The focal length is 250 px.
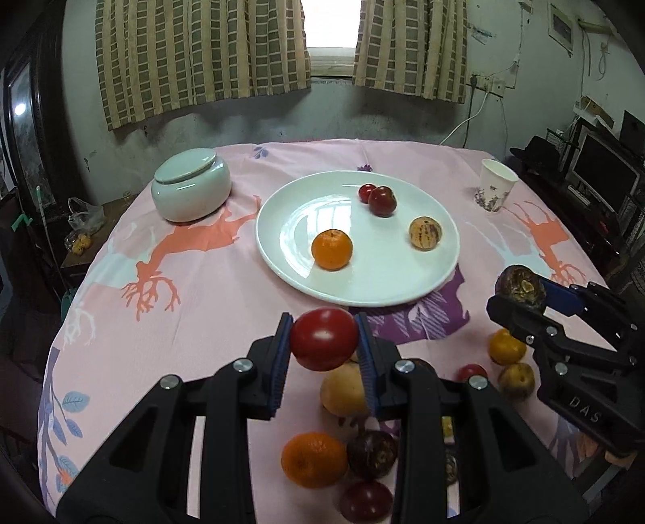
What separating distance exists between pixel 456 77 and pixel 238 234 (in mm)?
958

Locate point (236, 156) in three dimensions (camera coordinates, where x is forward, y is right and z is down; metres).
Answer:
(0.474, -0.181, -0.210)

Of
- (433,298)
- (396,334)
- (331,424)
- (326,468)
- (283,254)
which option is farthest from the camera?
(283,254)

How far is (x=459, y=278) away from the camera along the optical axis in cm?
27.0

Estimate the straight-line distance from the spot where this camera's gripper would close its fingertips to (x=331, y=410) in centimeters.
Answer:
8.9

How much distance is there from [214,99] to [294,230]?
746mm

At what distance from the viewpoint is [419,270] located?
275 mm

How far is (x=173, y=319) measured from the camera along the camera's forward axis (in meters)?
0.226

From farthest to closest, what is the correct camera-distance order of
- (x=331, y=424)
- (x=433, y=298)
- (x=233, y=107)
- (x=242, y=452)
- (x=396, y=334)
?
1. (x=233, y=107)
2. (x=433, y=298)
3. (x=396, y=334)
4. (x=331, y=424)
5. (x=242, y=452)

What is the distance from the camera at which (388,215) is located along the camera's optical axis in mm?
347

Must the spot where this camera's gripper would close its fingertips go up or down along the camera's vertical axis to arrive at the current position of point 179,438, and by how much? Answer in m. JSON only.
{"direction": "down", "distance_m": 0.017}

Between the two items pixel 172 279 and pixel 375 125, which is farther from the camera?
pixel 375 125

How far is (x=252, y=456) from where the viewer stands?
14.3cm

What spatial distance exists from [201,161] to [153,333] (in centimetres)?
25.0

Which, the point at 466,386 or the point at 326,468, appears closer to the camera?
the point at 466,386

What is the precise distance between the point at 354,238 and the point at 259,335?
0.550 feet

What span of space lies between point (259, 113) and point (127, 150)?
0.694m

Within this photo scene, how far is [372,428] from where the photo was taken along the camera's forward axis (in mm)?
163

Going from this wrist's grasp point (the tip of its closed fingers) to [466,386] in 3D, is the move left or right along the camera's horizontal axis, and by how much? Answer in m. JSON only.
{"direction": "right", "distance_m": 0.046}

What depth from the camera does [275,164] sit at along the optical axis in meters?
0.447

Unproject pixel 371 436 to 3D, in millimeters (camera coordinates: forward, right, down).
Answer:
(141, 35, 130)

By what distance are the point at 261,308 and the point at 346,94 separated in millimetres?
933

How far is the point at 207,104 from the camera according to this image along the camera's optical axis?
0.799m

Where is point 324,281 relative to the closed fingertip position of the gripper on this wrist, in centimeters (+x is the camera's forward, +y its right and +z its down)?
(13.4, 0.2, -0.7)

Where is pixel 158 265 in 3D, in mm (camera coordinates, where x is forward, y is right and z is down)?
(281, -221, 13)

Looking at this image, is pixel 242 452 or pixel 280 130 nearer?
pixel 242 452

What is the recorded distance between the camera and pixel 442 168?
461mm
